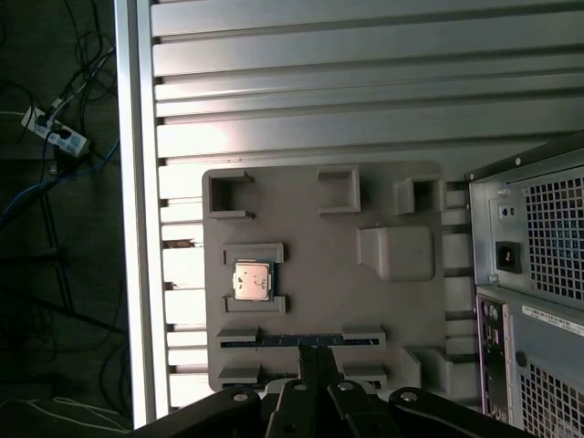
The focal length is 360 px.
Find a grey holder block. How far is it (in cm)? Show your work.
Pixel: (421, 193)
Edges: (395, 195), (444, 193)
Apparent size = √((444 − 395)² + (195 − 193)²) = 49 px
Actual size ≈ 4.2 cm
Distance = focal length × actual size ÷ apparent size = 360 × 4.2 ÷ 49 = 30.9 cm
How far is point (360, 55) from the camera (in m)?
0.338
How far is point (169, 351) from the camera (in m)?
0.345
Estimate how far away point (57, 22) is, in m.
1.208
